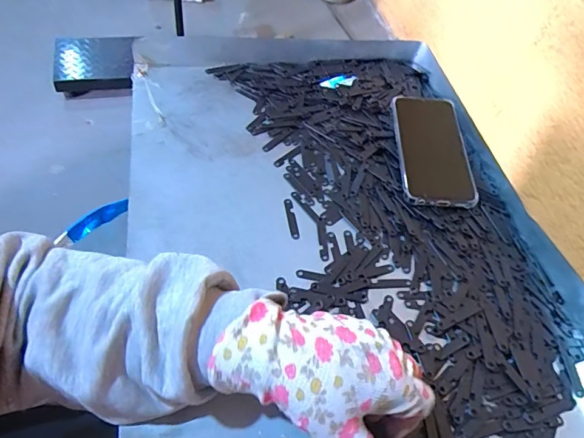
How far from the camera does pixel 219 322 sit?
0.286 meters

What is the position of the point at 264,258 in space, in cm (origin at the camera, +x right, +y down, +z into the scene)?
(-2.6, 3.7, 42.3)

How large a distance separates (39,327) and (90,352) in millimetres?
38

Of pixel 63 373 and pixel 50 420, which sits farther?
pixel 50 420

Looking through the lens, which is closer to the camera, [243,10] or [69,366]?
[69,366]

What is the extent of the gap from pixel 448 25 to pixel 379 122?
163.1 cm

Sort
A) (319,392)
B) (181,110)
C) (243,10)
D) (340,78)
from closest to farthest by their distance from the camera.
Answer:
(319,392) < (181,110) < (340,78) < (243,10)

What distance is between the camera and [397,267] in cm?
43.4

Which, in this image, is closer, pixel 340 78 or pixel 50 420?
pixel 50 420

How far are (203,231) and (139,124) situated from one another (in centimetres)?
17.0

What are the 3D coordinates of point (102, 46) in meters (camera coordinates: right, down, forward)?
(-0.747, -0.680, 1.774)

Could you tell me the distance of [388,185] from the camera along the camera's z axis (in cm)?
49.5

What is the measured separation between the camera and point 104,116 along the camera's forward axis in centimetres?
170.0

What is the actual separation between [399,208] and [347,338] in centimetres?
22.0

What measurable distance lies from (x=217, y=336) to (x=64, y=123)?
1.696 m

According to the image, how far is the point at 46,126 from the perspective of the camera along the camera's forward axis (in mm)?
1691

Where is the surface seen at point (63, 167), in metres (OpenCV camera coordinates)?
(-0.826, -0.185, 1.628)

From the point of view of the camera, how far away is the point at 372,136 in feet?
1.769

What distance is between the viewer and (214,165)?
1.603ft

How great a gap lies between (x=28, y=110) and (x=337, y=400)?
1839 mm

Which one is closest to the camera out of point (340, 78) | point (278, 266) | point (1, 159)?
point (278, 266)

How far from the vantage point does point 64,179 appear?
1.644m

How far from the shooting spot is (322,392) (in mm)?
270
